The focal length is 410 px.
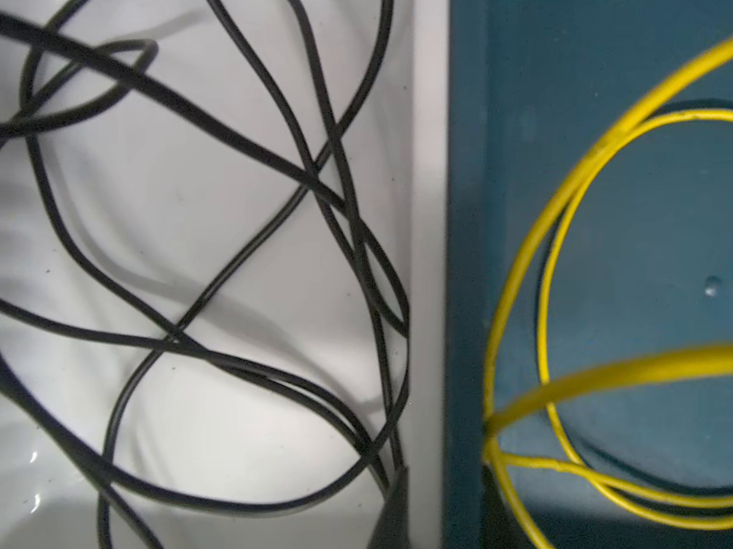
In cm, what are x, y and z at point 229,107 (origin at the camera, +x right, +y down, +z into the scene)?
(-4.5, -5.4, 15.0)

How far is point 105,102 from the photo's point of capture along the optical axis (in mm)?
160

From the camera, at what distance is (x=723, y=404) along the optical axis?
0.360 feet

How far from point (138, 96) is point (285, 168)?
5.7 centimetres

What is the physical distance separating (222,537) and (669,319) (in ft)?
0.550

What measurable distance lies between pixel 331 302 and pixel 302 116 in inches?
2.36

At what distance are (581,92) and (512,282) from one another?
0.190 ft

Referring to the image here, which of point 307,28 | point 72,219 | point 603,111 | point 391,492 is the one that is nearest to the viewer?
point 391,492

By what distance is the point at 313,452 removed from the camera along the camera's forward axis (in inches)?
6.01

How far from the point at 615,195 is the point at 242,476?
154 mm

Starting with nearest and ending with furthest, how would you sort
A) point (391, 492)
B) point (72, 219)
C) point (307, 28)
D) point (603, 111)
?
point (391, 492) < point (603, 111) < point (307, 28) < point (72, 219)

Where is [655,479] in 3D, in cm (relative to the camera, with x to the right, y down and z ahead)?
(9.0, 6.0, 11.6)

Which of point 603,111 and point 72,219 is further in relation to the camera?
point 72,219

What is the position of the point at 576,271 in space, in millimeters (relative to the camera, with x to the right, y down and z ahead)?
(65, -1, 118)

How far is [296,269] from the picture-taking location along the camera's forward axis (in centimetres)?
15.0

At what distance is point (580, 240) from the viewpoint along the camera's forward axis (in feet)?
0.382

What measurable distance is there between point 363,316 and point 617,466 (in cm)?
9.3

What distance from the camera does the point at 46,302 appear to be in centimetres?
17.1

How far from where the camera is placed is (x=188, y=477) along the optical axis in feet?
0.540

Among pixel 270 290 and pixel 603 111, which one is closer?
pixel 603 111

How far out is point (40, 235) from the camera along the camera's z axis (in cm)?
16.9

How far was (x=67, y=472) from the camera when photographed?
17.4 centimetres

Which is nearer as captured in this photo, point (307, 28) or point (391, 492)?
point (391, 492)
